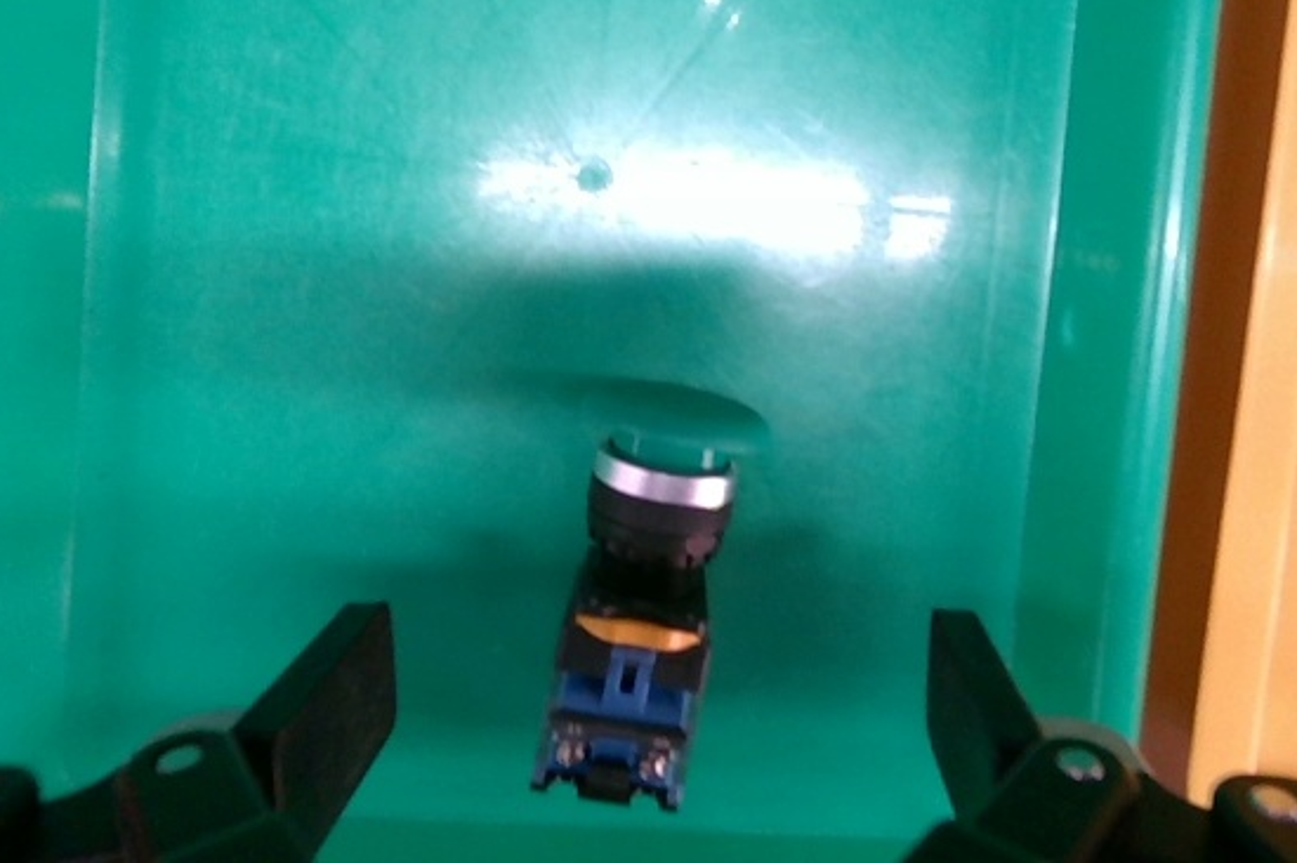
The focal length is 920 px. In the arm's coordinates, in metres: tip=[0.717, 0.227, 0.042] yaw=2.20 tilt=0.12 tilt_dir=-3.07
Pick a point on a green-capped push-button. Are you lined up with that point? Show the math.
Green-capped push-button: at (649, 616)
Spot straight below the gripper: (669, 608)
Gap right in the image ≈ -0.003 m
Gap up in the image ≈ -0.001 m
Image right, in the arm's axes = (cos(yaw), sin(yaw)) = (cos(2.20), sin(2.20)) = (-0.589, 0.808)
Image up, in the arm's axes = (-sin(yaw), cos(yaw)) = (-0.808, -0.589)
Move = gap right × image right + gap up × image up = -0.003 × (-0.589, 0.808) + (-0.001) × (-0.808, -0.589) = (0.003, -0.002) m
New position = tip + move = (0.717, 0.227) + (0.003, -0.002) = (0.720, 0.225) m
Distance to move = √(0.003² + (-0.002)²) = 0.004 m
Lined up (within 0.02 m)? 0.004 < 0.02, so yes
